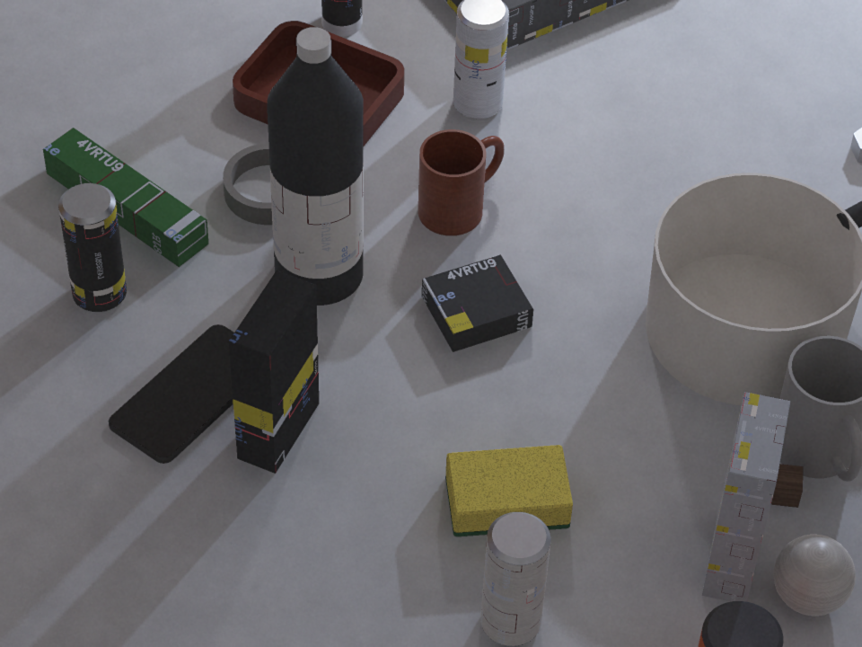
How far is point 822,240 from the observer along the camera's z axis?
6.945ft

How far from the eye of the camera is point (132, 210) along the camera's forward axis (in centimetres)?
215.4

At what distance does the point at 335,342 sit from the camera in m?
2.099

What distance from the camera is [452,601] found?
1.912 m

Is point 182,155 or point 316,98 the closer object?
point 316,98

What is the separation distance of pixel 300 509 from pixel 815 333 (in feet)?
1.634

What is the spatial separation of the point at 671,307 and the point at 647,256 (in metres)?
0.168

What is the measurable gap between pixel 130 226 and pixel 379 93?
32.2 centimetres

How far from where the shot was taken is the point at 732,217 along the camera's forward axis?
2141 millimetres

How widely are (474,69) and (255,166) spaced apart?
0.248 m

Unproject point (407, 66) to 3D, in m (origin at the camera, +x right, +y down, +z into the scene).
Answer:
(-0.026, -0.279, 2.352)

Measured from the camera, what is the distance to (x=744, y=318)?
2126mm

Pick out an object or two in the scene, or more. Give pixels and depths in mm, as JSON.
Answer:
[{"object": "can", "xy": [480, 57], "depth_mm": 2230}]

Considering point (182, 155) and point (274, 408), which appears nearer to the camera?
point (274, 408)

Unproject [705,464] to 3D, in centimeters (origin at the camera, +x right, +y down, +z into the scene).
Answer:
(25.5, 13.1, 201.6)

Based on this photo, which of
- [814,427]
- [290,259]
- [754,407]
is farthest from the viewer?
[290,259]

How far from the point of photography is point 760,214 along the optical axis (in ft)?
7.008

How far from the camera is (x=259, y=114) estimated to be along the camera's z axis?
2285 millimetres
